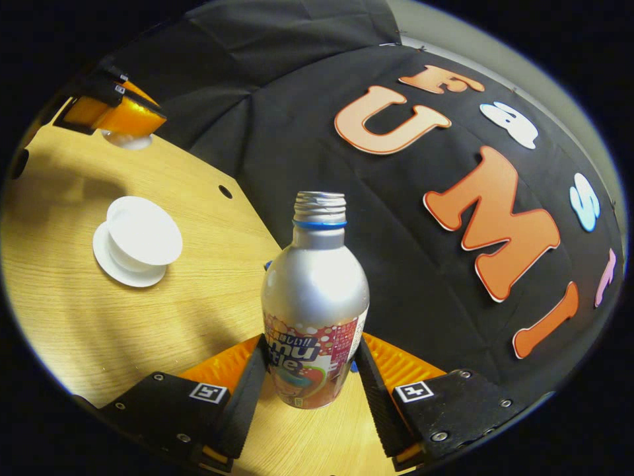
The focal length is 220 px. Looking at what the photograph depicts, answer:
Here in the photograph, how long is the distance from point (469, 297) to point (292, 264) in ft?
1.606

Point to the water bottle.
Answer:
[314, 304]

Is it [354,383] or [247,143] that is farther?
[247,143]

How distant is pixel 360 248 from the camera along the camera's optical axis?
51.8cm

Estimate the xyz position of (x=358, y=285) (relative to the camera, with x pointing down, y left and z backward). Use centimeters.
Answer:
(2.6, -2.1, -10.1)

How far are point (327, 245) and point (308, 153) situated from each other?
1.788 ft

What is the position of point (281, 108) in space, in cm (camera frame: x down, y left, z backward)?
(-48.2, 11.1, -57.4)

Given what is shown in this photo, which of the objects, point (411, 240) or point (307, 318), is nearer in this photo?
point (307, 318)

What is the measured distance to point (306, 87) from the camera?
1.730ft

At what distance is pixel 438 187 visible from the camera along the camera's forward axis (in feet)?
1.434

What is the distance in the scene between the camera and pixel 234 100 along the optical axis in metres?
0.567

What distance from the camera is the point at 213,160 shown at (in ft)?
2.136

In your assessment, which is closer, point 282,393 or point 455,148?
point 282,393

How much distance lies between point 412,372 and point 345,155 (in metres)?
0.556

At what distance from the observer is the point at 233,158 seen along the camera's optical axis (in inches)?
25.77

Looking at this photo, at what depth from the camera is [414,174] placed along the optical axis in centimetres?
46.0

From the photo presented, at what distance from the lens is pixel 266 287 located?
0.339 feet

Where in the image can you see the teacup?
(144, 231)

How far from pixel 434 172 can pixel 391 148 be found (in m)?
0.129
